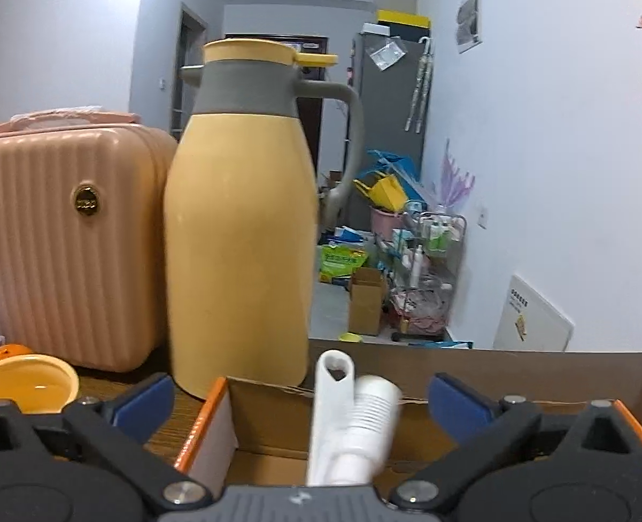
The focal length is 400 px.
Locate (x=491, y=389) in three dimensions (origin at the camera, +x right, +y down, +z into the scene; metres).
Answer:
(0.190, 0.139, 0.397)

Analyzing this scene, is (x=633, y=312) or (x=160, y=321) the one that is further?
(x=633, y=312)

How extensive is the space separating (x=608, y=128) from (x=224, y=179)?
1.07 metres

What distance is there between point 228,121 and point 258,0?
4.65 m

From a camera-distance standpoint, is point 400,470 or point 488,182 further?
point 488,182

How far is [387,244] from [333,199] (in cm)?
215.3

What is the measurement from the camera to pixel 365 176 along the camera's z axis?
269.6 centimetres

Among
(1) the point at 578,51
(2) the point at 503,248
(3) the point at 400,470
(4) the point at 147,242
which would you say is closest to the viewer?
(3) the point at 400,470

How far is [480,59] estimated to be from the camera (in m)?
1.72

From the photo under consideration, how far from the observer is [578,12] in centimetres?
88.6

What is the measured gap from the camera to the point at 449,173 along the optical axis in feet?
7.22

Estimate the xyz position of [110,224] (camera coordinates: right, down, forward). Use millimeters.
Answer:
(-170, -31, 293)

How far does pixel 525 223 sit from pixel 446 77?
1410 millimetres

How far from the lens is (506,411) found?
3.71 inches

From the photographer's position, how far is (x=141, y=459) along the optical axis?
0.214 feet

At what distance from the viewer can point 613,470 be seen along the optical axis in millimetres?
53

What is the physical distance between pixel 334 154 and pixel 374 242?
6.247ft

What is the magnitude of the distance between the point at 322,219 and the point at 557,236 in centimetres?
106.7

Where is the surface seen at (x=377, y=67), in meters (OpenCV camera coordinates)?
(0.418, -1.393, 2.629)

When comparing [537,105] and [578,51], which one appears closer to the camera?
[578,51]

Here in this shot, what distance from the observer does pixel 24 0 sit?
188.9cm

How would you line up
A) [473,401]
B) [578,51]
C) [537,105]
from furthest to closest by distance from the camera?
[537,105] > [578,51] > [473,401]

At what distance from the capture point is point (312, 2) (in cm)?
386.1
